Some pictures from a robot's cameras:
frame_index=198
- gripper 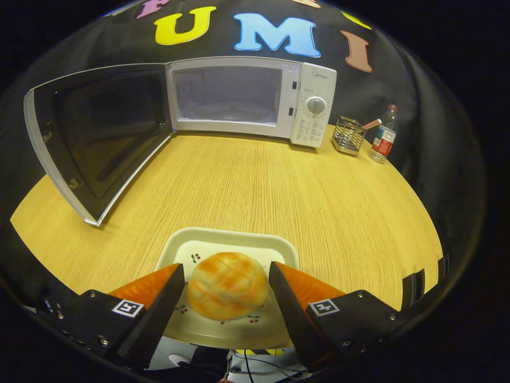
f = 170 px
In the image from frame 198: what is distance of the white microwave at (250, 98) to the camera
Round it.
0.34 m, roughly.

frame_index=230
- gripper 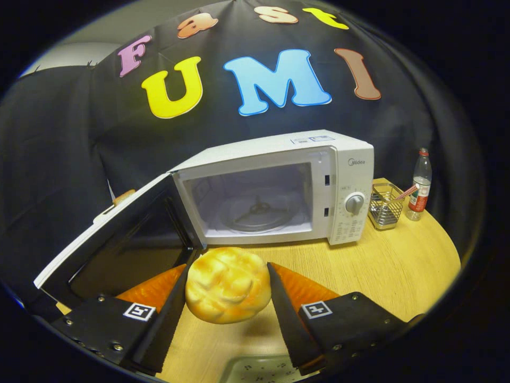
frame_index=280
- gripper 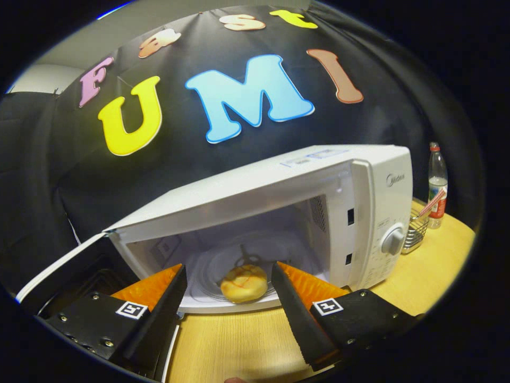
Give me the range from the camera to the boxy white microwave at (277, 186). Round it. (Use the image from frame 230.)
It's about 0.58 m away.

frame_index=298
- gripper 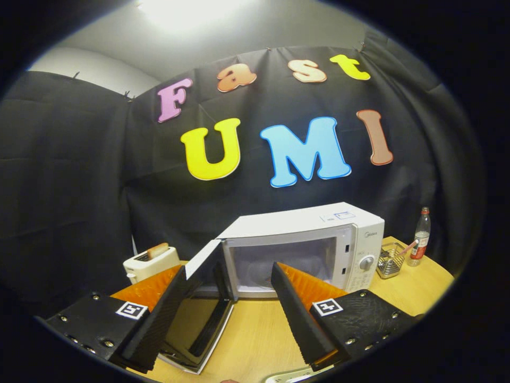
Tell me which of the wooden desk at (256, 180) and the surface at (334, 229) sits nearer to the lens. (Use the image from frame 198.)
The surface at (334, 229) is closer.

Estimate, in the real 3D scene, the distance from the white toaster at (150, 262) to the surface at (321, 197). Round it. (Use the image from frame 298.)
~0.69 m

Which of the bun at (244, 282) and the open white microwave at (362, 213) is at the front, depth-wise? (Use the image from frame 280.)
The open white microwave.

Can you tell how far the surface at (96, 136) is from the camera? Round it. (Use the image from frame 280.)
The surface at (96, 136) sits about 0.45 m away.

